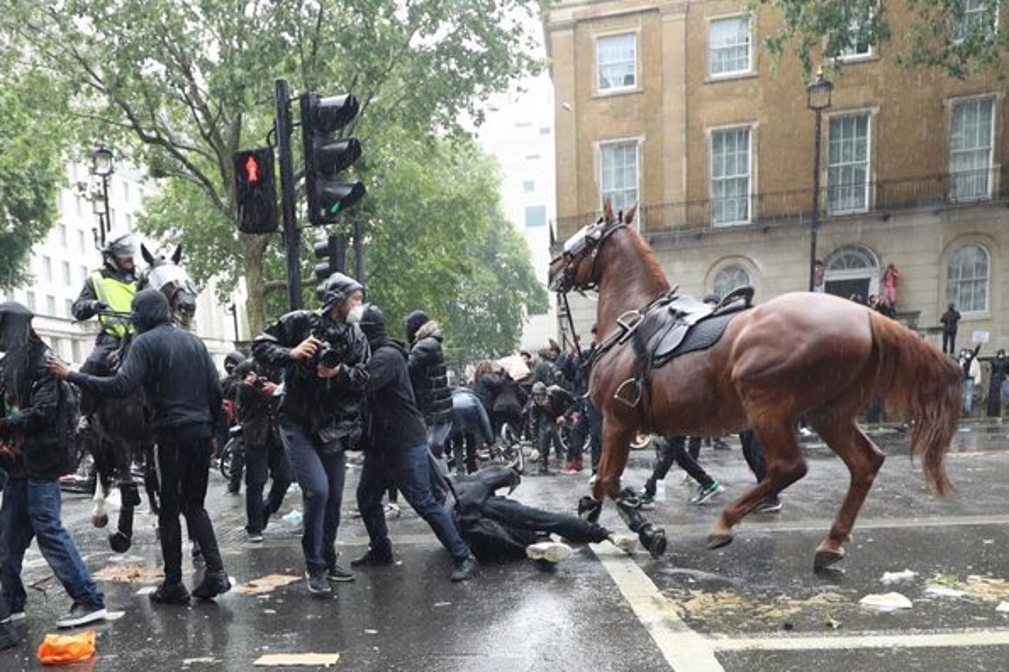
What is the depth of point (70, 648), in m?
4.078
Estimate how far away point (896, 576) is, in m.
4.867
